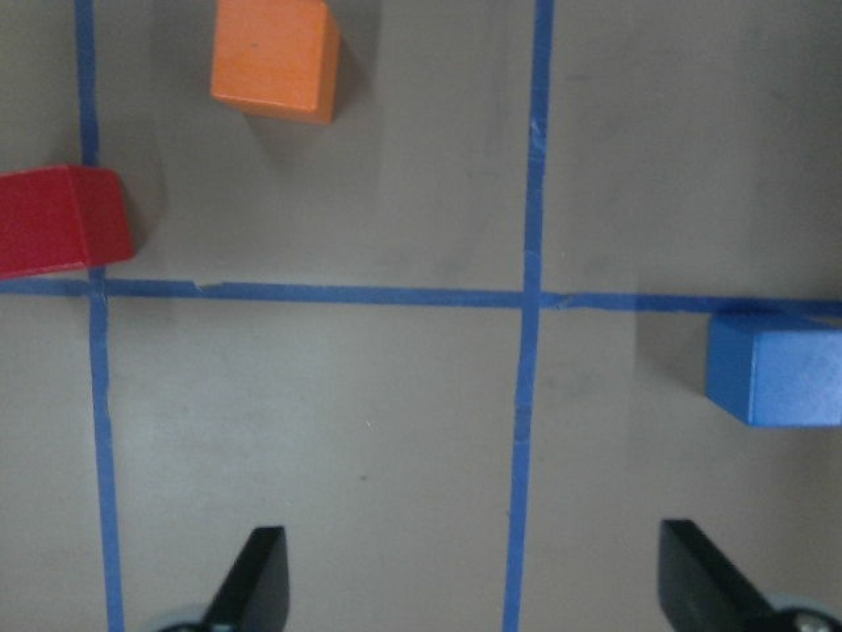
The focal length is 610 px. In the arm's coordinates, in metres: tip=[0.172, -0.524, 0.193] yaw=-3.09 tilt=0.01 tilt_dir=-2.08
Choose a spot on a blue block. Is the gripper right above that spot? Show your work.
Blue block: at (772, 362)
Spot straight below the gripper: (443, 380)
Offset right in the picture ≈ 0.162 m
Offset up in the picture ≈ 0.016 m
Picture right, in the arm's axes = (cos(yaw), sin(yaw)) = (cos(-3.09), sin(-3.09)) = (-0.999, -0.052)
Picture up, in the arm's axes = (-sin(yaw), cos(yaw)) = (0.052, -0.999)
Move = offset right × picture right + offset up × picture up = 0.162 × (-0.999, -0.052) + 0.016 × (0.052, -0.999) = (-0.161, -0.024) m
Target = tip + move = (0.172, -0.524) + (-0.161, -0.024) = (0.011, -0.548) m
Length of the move = √((-0.161)² + (-0.024)²) = 0.163 m
Lined up (within 0.02 m)? 0.163 ≥ 0.02, so no
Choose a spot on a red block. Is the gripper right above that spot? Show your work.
Red block: at (62, 213)
Spot straight below the gripper: (443, 380)
Offset right in the picture ≈ -0.180 m
Offset up in the picture ≈ 0.096 m
Picture right, in the arm's axes = (cos(yaw), sin(yaw)) = (cos(-3.09), sin(-3.09)) = (-0.999, -0.052)
Picture up, in the arm's axes = (-sin(yaw), cos(yaw)) = (0.052, -0.999)
Move = offset right × picture right + offset up × picture up = -0.180 × (-0.999, -0.052) + 0.096 × (0.052, -0.999) = (0.185, -0.087) m
Target = tip + move = (0.172, -0.524) + (0.185, -0.087) = (0.357, -0.611) m
Length of the move = √(0.185² + (-0.087)²) = 0.204 m
Lined up (within 0.02 m)? 0.204 ≥ 0.02, so no
